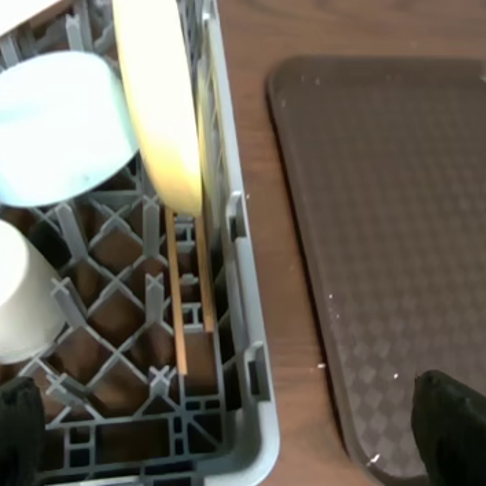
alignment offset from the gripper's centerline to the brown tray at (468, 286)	217 mm right; 137 mm down.
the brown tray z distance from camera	391 mm.
